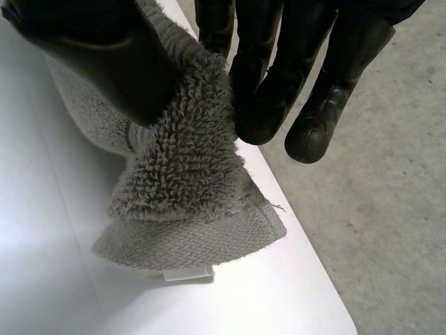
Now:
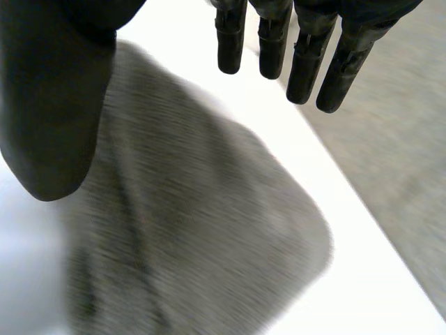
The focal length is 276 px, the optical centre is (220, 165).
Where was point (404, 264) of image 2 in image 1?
[262, 156]
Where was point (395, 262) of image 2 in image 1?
[252, 153]
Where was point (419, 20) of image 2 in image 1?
out of view
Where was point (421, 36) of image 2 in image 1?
out of view
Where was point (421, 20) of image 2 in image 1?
out of view
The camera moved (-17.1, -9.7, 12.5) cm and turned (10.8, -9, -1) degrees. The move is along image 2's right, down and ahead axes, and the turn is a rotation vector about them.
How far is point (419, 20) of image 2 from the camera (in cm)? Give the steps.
Match in image 1: out of view, so can't triangulate
Estimated depth ~ 62.2 cm
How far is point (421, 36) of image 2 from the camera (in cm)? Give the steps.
Match in image 1: out of view, so can't triangulate
Estimated depth ~ 61.6 cm
